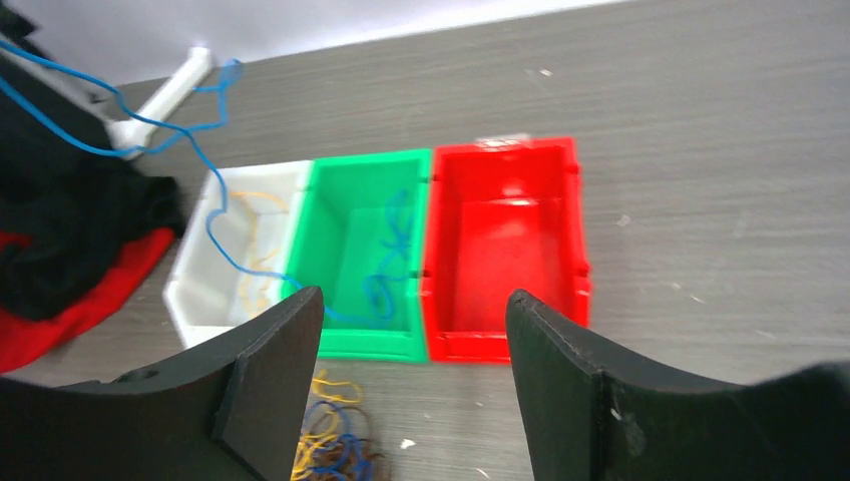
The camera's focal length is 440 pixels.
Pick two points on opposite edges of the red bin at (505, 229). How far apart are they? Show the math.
Actual span ≈ 11.8 cm
Edges: (424, 258), (584, 245)
Span in the image = √((584 − 424)² + (258 − 245)²) = 161 px
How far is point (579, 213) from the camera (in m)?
0.324
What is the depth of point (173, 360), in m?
0.085
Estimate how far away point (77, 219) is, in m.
0.448
